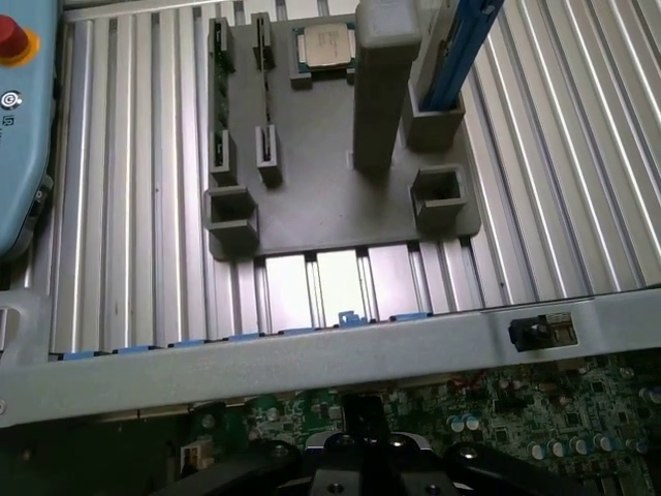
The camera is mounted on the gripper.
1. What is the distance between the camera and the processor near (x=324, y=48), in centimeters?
Around 34.6 cm.
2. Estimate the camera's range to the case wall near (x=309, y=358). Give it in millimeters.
Around 122 mm.
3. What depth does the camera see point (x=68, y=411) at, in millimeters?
Around 120 mm.
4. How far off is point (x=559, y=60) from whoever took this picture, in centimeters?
Around 36.0 cm.
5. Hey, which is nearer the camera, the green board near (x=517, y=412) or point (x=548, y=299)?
The green board near (x=517, y=412).
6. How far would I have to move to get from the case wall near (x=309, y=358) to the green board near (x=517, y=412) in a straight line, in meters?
Around 0.195 m.
